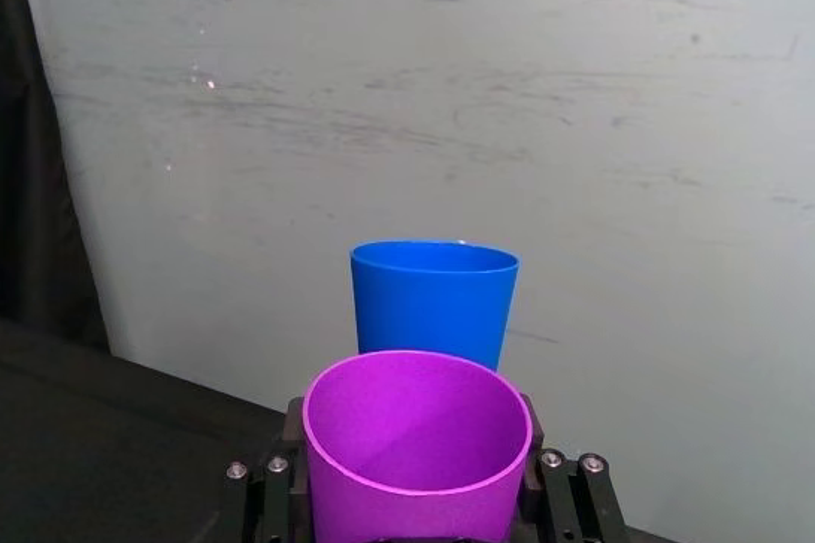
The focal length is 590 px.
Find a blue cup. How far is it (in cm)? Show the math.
Pixel: (435, 297)
Opposite edges: (353, 290), (510, 309)
Span in the image = √((510 − 353)² + (309 − 290)²) = 158 px
Actual span ≈ 6.2 cm
Depth = focal length × actual span ÷ span in the image = 590 × 6.2 ÷ 158 = 23.2 cm
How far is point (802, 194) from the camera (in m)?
0.456
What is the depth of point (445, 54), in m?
0.553
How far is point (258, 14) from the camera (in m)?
0.634
